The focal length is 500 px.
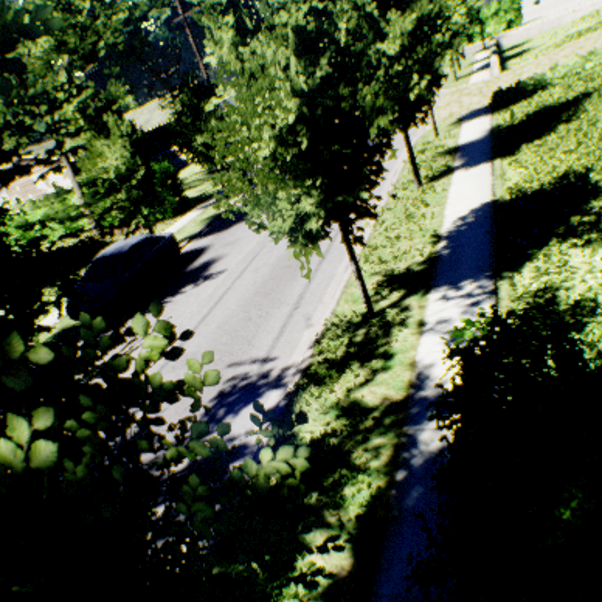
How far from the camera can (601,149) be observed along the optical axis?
1286 centimetres

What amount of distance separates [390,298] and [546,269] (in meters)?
2.75

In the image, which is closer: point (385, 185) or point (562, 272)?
point (562, 272)

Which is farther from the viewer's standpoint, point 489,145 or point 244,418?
point 489,145

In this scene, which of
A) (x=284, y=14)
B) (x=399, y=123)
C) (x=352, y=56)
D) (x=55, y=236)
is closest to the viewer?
(x=284, y=14)

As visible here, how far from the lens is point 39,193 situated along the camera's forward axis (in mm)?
41924

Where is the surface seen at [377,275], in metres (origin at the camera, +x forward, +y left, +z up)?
(11.17, -1.67, 0.56)

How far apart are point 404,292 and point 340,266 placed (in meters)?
3.02

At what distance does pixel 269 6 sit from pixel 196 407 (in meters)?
6.99

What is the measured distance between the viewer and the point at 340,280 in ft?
39.2

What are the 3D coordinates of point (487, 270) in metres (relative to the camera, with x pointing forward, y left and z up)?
(9.66, -3.50, 0.56)

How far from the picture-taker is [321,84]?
747 cm

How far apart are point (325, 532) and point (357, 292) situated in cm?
600

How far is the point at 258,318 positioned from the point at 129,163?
1083 cm

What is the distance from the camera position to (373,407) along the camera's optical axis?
7.15m

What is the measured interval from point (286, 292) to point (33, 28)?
10.5 meters

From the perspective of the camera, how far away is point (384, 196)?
1707 centimetres

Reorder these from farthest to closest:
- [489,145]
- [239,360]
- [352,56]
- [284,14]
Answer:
[489,145], [239,360], [352,56], [284,14]

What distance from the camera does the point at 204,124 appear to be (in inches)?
968

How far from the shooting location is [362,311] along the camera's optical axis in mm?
9898

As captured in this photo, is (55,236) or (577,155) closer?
(577,155)

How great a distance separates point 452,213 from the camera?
1305 cm

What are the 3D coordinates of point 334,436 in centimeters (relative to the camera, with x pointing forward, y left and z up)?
(681, -44, -187)
